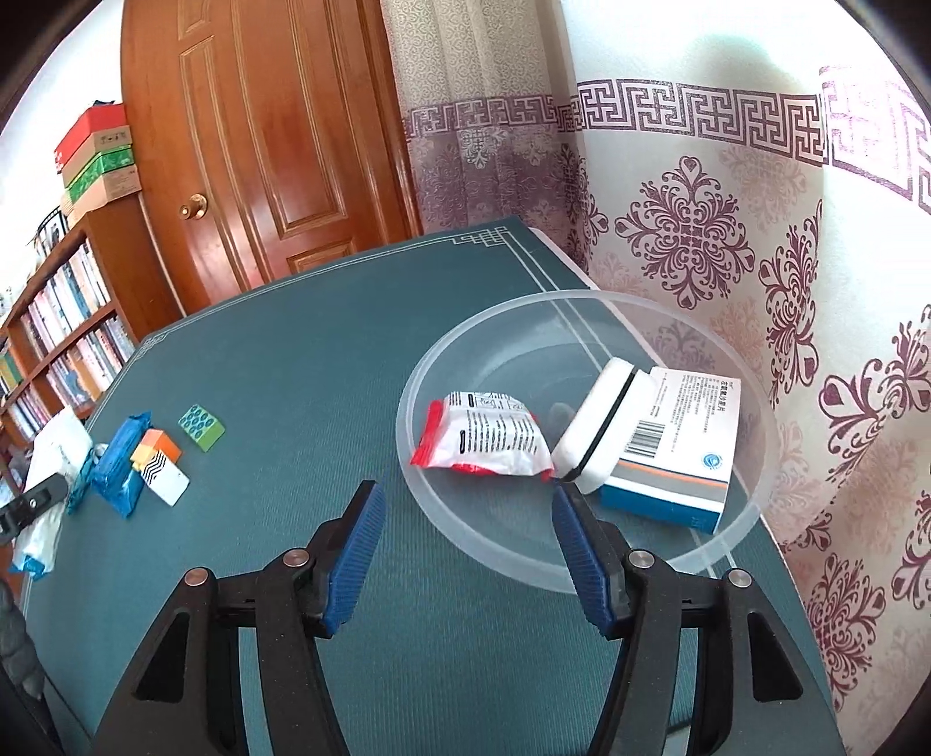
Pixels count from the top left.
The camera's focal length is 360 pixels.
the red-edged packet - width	6.0 centimeters
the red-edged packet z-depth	17.1 centimeters
